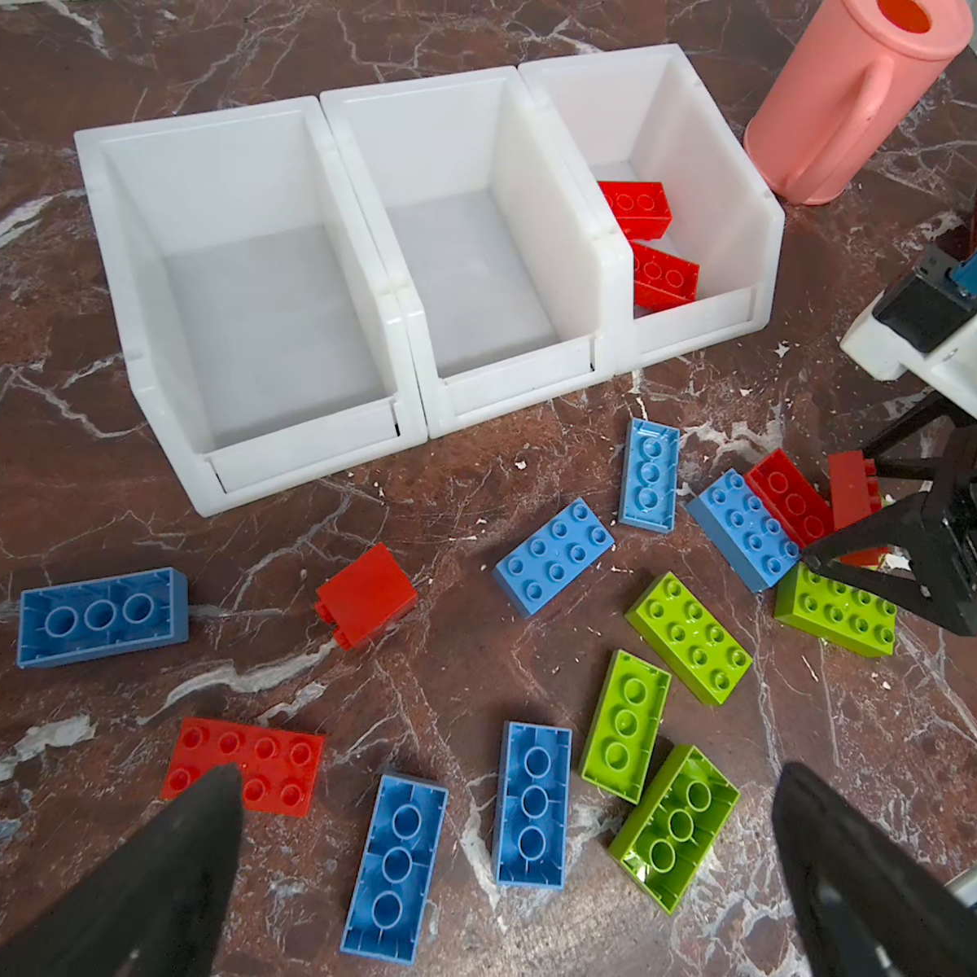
If a pointer landed on the red lego at (x=365, y=598) when it was meant for the blue lego at (x=111, y=615), which direction would correct it, right or left?
Left.
So that the arms' paths don't cross, which object should the right-hand arm in the image handle, the red lego at (x=365, y=598) or the blue lego at (x=111, y=615)?
The red lego.
